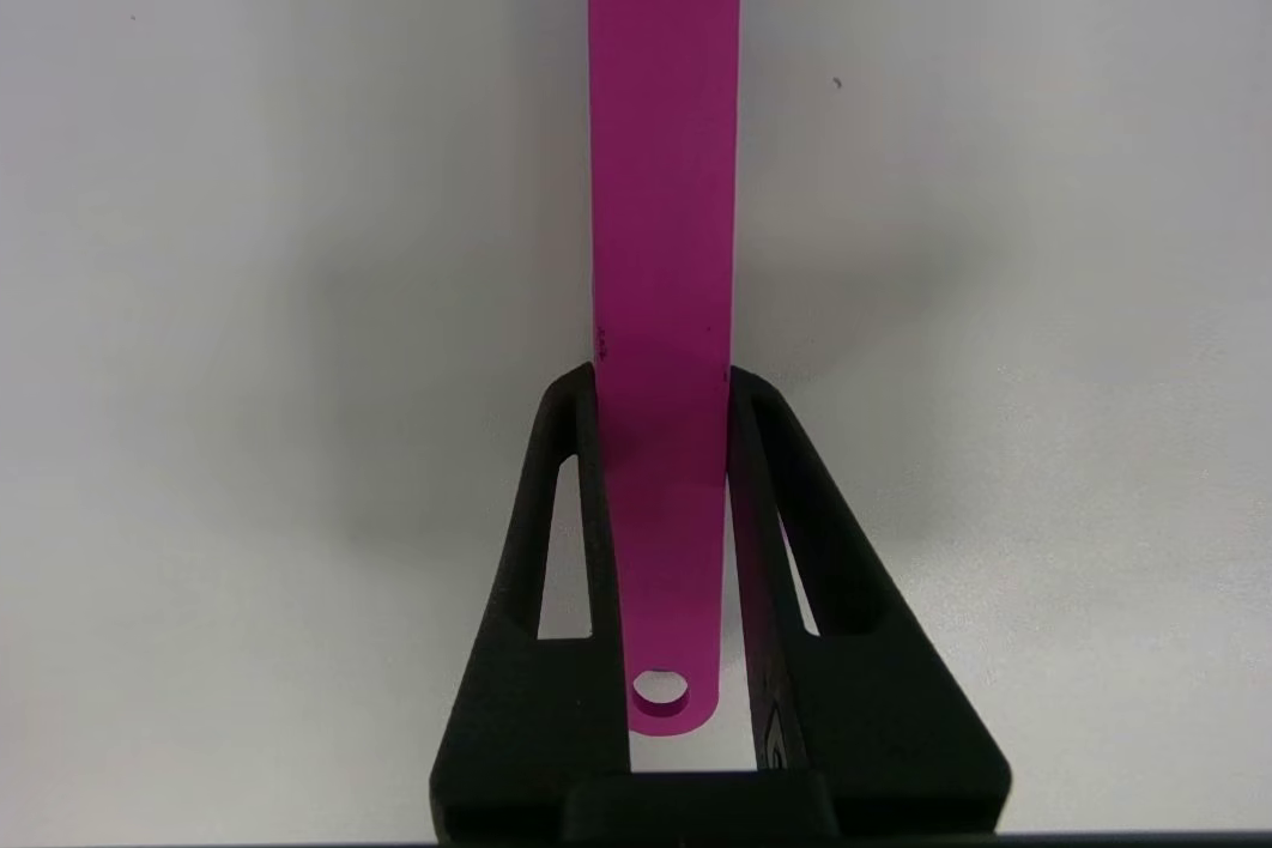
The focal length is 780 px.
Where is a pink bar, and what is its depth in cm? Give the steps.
Location: (662, 240)
Endpoints: (594, 368), (728, 368)
Size in pixels = 728 - 594 = 134 px
Real size ≈ 1.9 cm
Depth = focal length * real size / size in pixels = 780 * 1.9 / 134 = 11.1 cm
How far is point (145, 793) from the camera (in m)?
0.158
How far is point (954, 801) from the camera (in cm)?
6.4
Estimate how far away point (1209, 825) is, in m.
0.151
